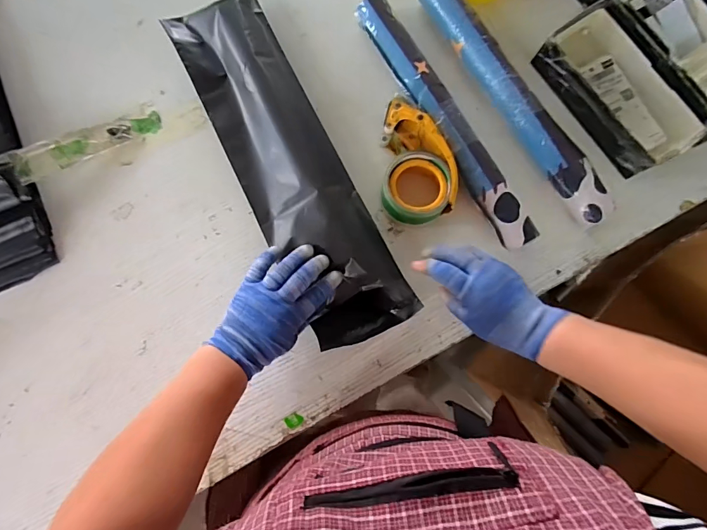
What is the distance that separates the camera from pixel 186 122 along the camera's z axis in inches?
21.20

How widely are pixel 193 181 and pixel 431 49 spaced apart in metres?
0.37

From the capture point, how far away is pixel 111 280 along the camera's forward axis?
0.52 m

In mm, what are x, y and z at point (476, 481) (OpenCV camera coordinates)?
(72, 129, 243)

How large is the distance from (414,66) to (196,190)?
0.33 metres

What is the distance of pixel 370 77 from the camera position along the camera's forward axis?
1.864 ft

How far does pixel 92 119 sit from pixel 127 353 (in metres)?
0.32

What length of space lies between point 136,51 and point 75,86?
94mm

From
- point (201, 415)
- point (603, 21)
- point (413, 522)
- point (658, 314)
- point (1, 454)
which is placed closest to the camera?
point (413, 522)

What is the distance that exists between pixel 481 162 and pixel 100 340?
1.781 feet

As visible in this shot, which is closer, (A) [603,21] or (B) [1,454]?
(B) [1,454]

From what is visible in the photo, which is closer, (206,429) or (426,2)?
(206,429)

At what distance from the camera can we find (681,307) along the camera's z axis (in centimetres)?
108.3

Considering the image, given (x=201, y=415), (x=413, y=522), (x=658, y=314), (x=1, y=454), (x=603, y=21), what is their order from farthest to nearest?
(x=658, y=314) > (x=603, y=21) > (x=1, y=454) > (x=201, y=415) > (x=413, y=522)

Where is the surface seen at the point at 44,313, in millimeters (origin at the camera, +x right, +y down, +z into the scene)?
(-407, 64, 511)

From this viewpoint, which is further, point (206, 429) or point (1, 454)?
point (1, 454)

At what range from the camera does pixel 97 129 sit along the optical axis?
20.64 inches

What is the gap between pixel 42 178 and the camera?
0.51 metres

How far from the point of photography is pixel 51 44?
1.709 ft

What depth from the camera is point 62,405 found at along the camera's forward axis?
49.6cm

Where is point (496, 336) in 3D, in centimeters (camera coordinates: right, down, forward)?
(15.3, 7.8, 44.8)

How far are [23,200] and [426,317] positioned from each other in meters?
0.53

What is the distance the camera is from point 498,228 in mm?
523
